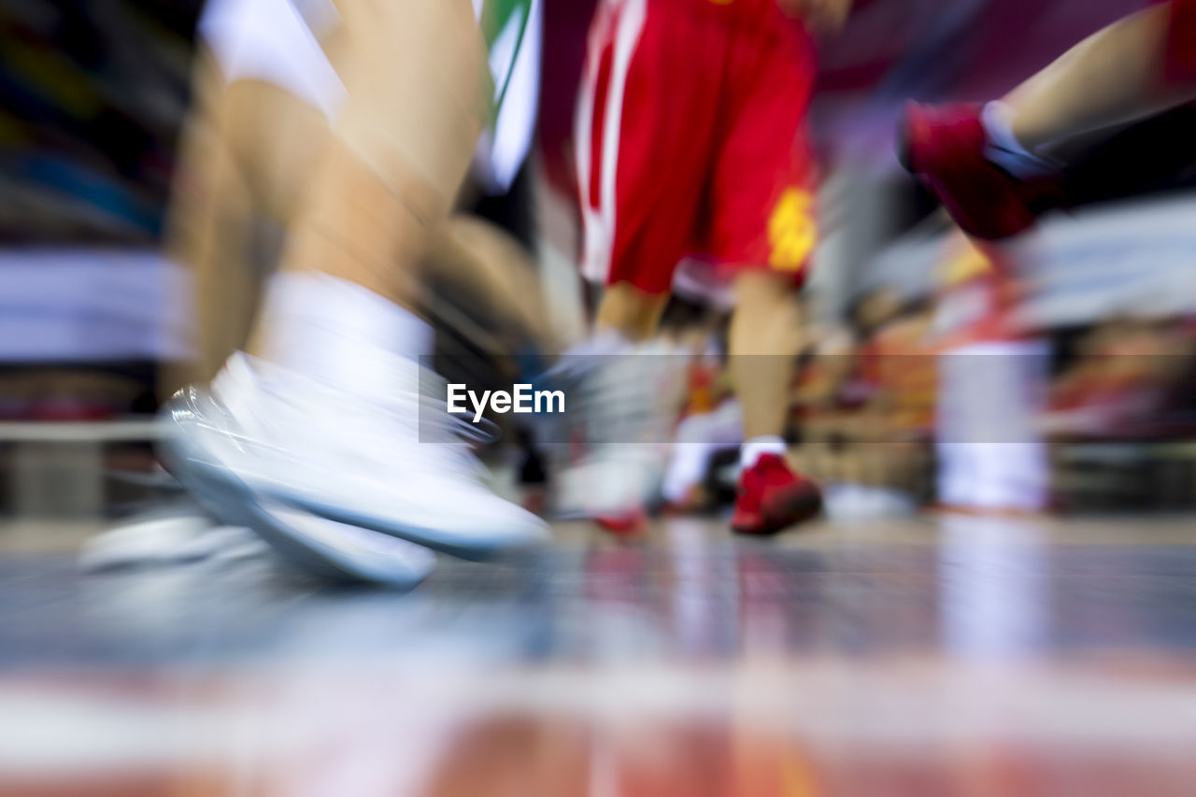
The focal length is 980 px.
The estimated width of the red sneaker @ 970,171 is 0.114 meters.
In reality, the white sock @ 342,333 is 0.085 meters wide.
The maximum extent of the white sneaker @ 342,459 is roughly 0.320 meters.
